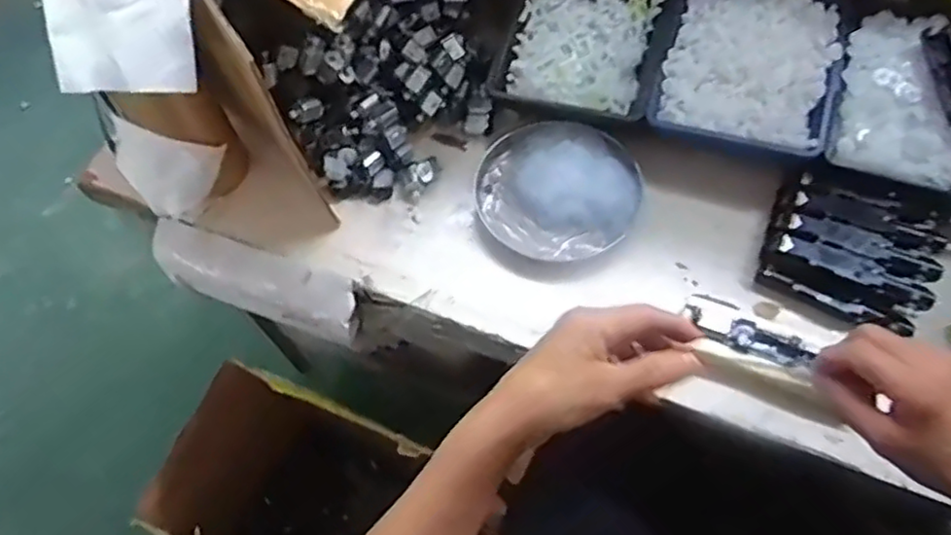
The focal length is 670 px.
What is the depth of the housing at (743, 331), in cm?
51.7
